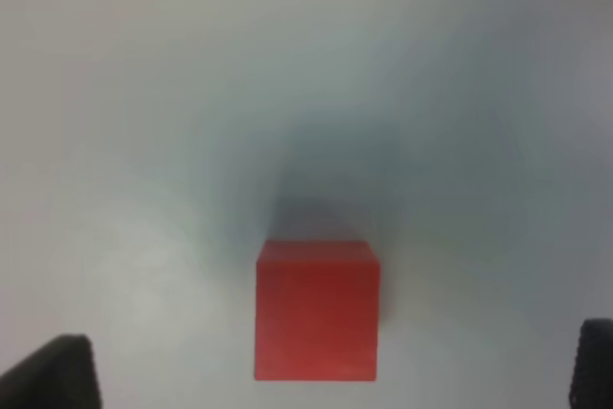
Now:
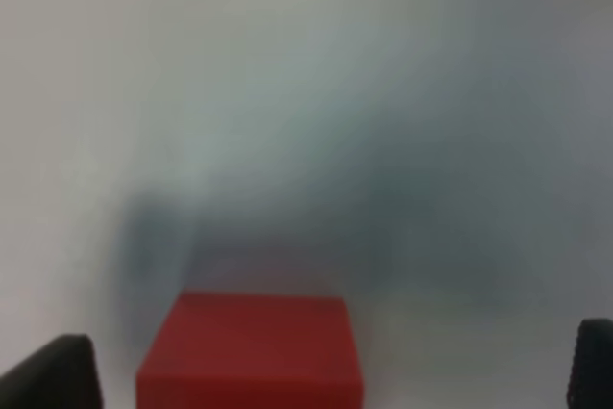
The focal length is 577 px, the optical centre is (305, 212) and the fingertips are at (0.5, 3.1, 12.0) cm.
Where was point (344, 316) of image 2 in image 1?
[366, 248]
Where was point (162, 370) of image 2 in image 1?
[269, 259]
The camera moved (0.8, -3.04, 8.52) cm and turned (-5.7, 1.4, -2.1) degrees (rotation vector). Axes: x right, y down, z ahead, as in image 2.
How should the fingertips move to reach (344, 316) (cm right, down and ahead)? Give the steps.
In image 1: (366, 248)
Lens distortion: small
Without the rotation = (366, 248) rotated by (5.7, -1.4, 2.1) degrees = (351, 192)
Shift in y = 192 - 316 = -124 px
Pixels from centre = 192 - 212 = -20 px
Depth = (focal length · move down - pixels from centre · move ahead) / shift = (577 · (-3.04) - (-20) · 8.52) / (-124) = (-1754.08 - (-170.4)) / (-124) = -1583.68 / (-124) = 12.8 cm
Right of the camera = (x - centre x) · depth / focal length = (344 - 305) · 12.8 / 577 = 0.9 cm
Down from the camera = (y - centre y) · depth / focal length = (316 - 212) · 12.8 / 577 = 2.3 cm
From the fingertips = (right, down, depth) - fingertips = (0.9, 2.3, 12.8) - (0.5, 3.1, 12.0) = (0.4, -0.8, 0.8) cm
Would closing now pinch that exact spot? maybe
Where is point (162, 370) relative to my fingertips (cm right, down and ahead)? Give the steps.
In image 1: (269, 259)
Lens distortion: small
Without the rotation = (269, 259) rotated by (5.7, -1.4, 2.1) degrees = (254, 200)
Shift in y = 200 - 370 = -170 px
Pixels from centre = 200 - 212 = -12 px
Depth = (focal length · move down - pixels from centre · move ahead) / shift = (577 · (-3.04) - (-12) · 8.52) / (-170) = (-1754.08 - (-102.24)) / (-170) = -1651.84 / (-170) = 9.7 cm
Right of the camera = (x - centre x) · depth / focal length = (162 - 305) · 9.7 / 577 = -2.4 cm
Down from the camera = (y - centre y) · depth / focal length = (370 - 212) · 9.7 / 577 = 2.7 cm
From the fingertips = (right, down, depth) - fingertips = (-2.4, 2.7, 9.7) - (0.5, 3.1, 12.0) = (-2.9, -0.4, -2.3) cm
Would closing now pinch that exact spot? maybe
